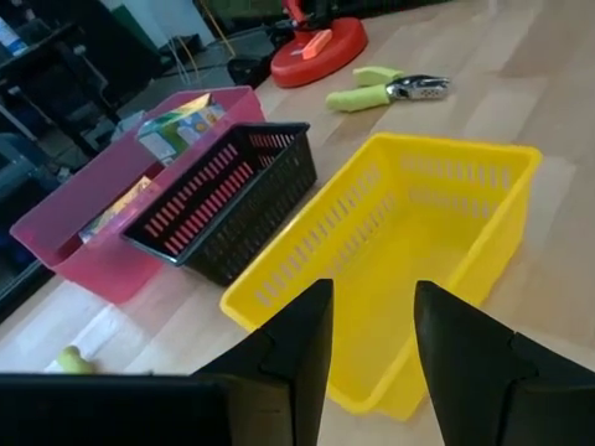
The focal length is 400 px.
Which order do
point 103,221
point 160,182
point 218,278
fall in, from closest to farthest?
point 218,278, point 160,182, point 103,221

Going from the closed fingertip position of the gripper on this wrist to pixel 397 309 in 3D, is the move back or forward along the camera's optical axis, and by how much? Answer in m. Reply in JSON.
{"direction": "forward", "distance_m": 0.128}

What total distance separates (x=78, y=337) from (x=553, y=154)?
42.2 centimetres

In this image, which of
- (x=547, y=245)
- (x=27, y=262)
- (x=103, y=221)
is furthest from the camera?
(x=27, y=262)

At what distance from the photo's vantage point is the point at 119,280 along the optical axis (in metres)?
0.375

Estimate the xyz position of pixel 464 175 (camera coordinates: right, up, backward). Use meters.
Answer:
(0.100, 0.029, -0.233)

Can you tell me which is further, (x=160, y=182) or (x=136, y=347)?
(x=160, y=182)

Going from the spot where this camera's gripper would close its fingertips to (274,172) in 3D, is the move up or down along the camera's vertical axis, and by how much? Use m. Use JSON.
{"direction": "up", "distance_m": 0.060}

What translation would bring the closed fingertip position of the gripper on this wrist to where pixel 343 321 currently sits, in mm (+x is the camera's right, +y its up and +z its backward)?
(9, -41, -140)

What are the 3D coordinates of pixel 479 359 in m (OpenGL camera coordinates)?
(0.031, -0.023, -0.065)

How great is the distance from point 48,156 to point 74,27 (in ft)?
3.592

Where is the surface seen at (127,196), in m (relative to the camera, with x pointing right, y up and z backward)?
(-0.192, 0.030, -0.475)

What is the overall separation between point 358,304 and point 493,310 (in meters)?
0.080

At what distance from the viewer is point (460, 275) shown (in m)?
0.165

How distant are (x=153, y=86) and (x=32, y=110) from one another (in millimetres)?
1283

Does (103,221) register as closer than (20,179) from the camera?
Yes

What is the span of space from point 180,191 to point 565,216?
1.016 ft

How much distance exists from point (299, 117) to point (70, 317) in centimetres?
32.8

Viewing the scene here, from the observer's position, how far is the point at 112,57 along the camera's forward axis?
4.165 m

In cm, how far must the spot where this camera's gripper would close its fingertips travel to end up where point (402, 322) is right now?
13.2

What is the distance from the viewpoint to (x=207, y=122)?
44.9 centimetres

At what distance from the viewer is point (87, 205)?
0.507 metres

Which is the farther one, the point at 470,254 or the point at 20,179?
the point at 20,179

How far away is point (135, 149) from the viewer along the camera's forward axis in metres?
0.542

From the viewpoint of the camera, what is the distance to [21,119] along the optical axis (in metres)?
3.763

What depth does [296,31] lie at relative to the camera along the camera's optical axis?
23.61 inches

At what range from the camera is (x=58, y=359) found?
334 millimetres
